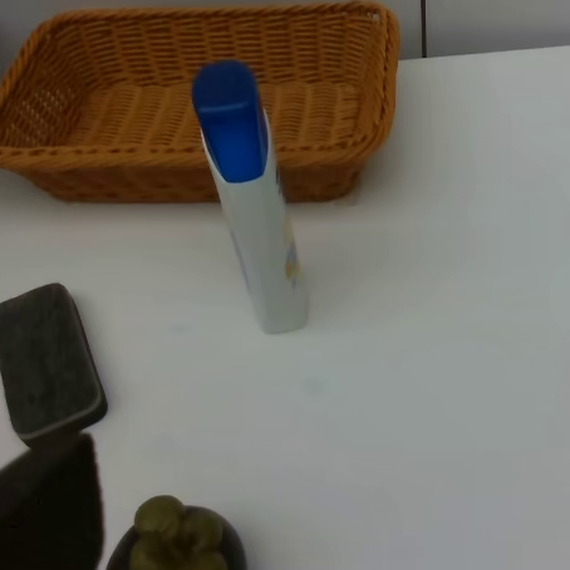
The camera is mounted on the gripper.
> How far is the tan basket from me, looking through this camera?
~62.0 centimetres.
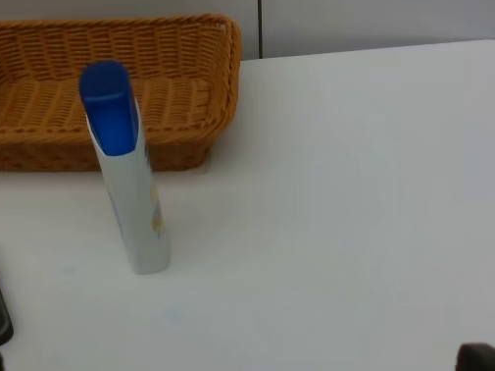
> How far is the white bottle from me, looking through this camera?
~38.5 centimetres.
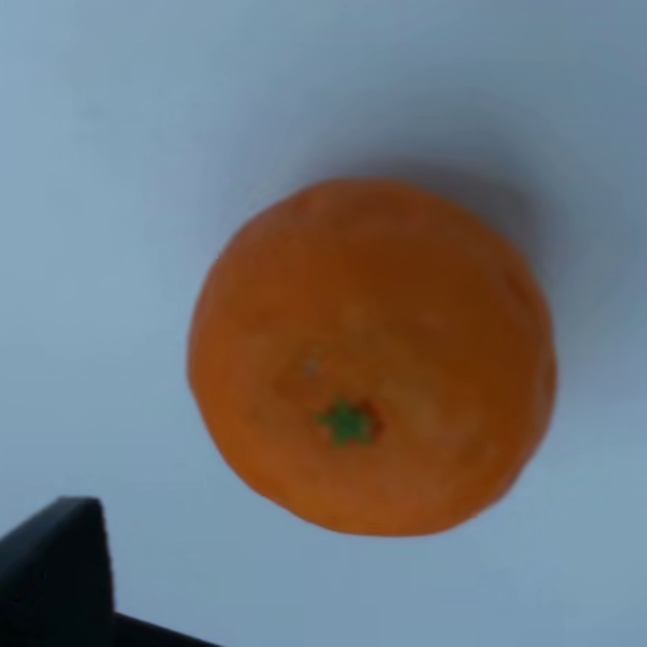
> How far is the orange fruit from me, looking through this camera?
~14.7 centimetres.
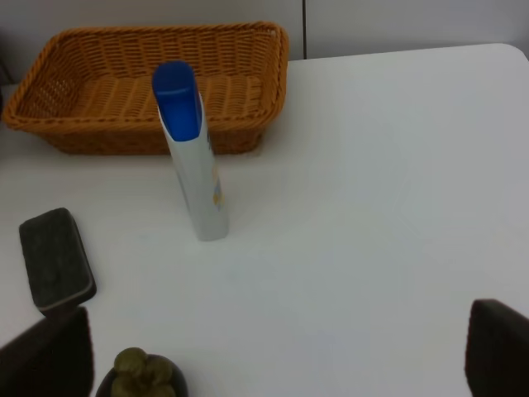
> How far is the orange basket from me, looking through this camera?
~62.1 centimetres.
